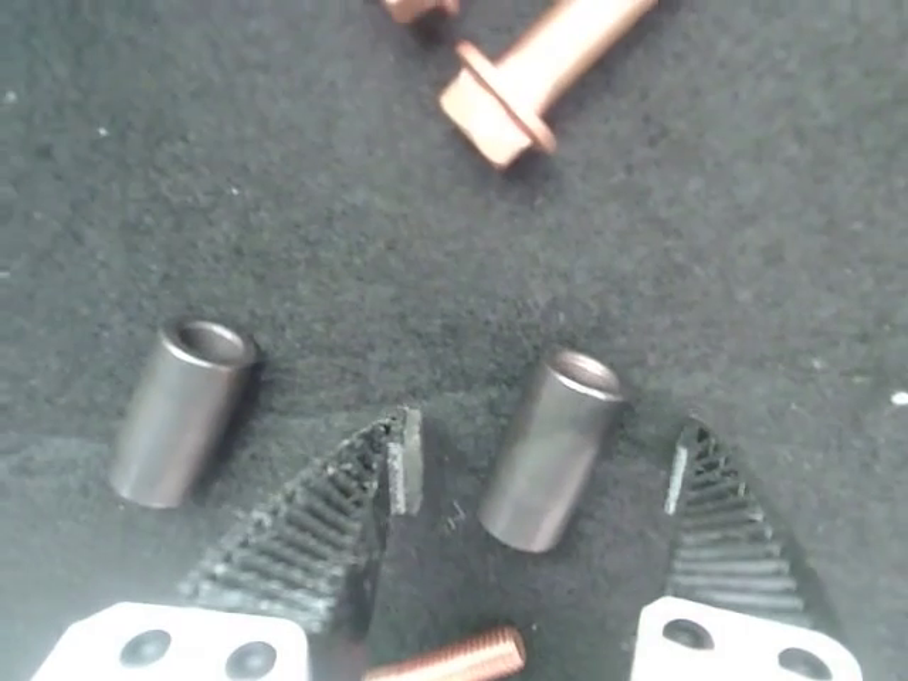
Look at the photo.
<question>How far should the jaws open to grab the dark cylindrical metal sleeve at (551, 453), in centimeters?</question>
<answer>1.7 cm</answer>
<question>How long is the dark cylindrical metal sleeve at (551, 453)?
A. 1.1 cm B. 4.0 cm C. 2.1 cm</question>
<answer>B.</answer>
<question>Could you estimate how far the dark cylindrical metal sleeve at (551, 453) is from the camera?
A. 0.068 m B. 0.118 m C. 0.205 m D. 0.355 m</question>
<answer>B.</answer>
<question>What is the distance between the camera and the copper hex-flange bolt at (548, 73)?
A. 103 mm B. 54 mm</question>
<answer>A.</answer>
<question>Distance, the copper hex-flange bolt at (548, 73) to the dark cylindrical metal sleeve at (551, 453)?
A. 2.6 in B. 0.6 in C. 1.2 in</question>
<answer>A.</answer>
